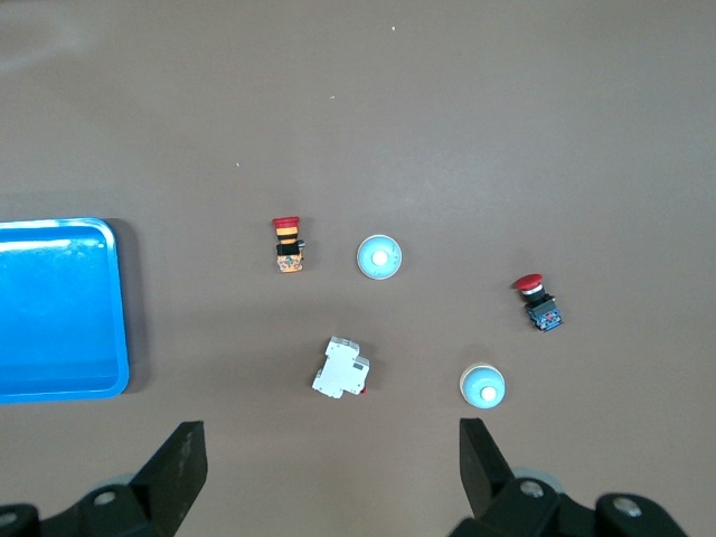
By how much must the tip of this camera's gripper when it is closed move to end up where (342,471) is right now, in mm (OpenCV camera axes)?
(-16, 251, 501)

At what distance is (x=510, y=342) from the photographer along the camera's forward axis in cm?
64.3

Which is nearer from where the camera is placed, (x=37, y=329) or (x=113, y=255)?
(x=113, y=255)

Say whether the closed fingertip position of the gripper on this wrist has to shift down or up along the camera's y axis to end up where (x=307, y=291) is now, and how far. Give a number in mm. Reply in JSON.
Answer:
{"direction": "up", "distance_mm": 29}

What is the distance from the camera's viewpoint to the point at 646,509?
0.306 feet

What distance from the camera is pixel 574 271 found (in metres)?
0.63

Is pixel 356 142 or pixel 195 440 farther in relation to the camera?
pixel 356 142

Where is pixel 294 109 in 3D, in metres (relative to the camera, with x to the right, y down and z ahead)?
(-0.094, -0.231, 0.619)

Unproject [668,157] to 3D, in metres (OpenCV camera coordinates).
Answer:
(0.441, -0.162, 0.614)

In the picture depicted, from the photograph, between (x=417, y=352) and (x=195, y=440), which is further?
(x=417, y=352)

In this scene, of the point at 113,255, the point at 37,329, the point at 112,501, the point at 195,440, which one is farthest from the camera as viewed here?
the point at 37,329

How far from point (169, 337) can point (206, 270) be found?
0.12 metres

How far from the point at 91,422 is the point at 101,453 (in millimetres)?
52

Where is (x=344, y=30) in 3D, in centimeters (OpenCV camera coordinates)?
(-2.3, -33.9, 60.9)

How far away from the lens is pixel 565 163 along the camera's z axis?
61.8cm

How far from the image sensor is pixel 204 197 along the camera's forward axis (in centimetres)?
63.3

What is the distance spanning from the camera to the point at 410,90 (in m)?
0.61

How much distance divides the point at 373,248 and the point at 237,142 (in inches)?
9.85

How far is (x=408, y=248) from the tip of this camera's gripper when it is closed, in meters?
0.49

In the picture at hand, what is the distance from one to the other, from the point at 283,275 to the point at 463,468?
523mm

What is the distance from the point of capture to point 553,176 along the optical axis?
2.034ft

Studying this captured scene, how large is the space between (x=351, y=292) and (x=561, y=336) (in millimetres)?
317

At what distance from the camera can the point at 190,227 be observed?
637mm

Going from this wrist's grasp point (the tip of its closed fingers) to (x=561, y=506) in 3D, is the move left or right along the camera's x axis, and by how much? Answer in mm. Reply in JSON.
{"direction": "right", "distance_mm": 58}

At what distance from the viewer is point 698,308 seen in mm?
631

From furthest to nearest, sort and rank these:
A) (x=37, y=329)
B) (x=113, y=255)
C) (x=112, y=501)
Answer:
1. (x=37, y=329)
2. (x=113, y=255)
3. (x=112, y=501)

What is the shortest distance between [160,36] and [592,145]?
638 mm
